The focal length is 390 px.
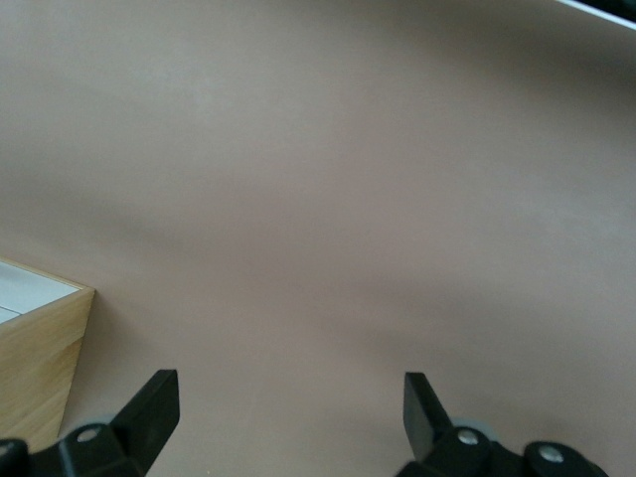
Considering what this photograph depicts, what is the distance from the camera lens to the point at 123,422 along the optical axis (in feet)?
0.374

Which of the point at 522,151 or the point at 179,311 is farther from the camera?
the point at 179,311

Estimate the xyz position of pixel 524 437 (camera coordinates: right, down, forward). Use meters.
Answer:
(0.288, 0.279, 0.538)

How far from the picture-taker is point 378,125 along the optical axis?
0.478 metres

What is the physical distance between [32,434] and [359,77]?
0.628m

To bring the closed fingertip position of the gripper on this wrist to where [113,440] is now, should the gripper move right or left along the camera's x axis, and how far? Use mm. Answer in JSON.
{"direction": "left", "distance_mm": 48}

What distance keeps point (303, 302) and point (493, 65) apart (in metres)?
0.381

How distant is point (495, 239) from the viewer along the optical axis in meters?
0.494

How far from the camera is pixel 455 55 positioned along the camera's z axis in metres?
0.461

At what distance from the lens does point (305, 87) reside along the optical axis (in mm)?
475

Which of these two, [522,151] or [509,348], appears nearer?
[522,151]

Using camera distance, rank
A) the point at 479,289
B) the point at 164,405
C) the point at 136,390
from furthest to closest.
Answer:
the point at 136,390 > the point at 479,289 > the point at 164,405

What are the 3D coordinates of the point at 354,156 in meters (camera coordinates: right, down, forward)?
(0.043, -0.105, 0.486)

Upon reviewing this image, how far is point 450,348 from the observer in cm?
52.1

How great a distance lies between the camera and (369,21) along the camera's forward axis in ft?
1.508

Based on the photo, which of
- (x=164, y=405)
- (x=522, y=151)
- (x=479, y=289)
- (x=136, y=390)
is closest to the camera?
(x=164, y=405)

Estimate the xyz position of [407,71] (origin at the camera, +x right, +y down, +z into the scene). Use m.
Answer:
(0.106, -0.206, 0.466)

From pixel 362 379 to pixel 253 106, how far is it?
1.286 feet

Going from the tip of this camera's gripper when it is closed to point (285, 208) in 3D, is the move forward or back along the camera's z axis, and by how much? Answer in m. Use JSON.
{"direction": "forward", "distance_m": 0.338}

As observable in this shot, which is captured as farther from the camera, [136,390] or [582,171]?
[136,390]

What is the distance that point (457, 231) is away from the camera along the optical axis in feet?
1.622

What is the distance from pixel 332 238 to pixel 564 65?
35.0 centimetres

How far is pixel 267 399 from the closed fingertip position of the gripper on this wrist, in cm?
42.6

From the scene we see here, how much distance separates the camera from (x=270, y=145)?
1.606 ft

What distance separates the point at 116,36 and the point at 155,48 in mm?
52

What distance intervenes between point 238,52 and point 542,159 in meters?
0.400

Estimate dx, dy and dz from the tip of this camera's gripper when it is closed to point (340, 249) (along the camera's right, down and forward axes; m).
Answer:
(0.037, -0.047, 0.343)
